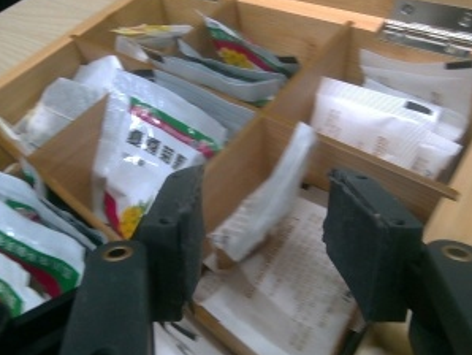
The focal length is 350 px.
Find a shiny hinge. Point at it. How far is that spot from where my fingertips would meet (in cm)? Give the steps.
Where the fingertips would meet: pixel (261, 189), depth ≈ 11.2 cm
Shiny hinge: pixel (433, 18), depth ≈ 14.7 cm
Forward = object depth - fingertip depth = 14.7 - 11.2 = 3.5 cm
Right of the fingertips ≈ 7.7 cm
Down from the fingertips ≈ -7.1 cm
Distance = √(forward² + right² + down²) = √(3.5² + 7.7² + (-7.1)²) = 11.0 cm
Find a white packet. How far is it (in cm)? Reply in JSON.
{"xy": [263, 197], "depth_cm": 10.6}
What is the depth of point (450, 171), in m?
0.138
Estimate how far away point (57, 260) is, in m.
0.117
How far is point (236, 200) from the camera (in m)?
0.142
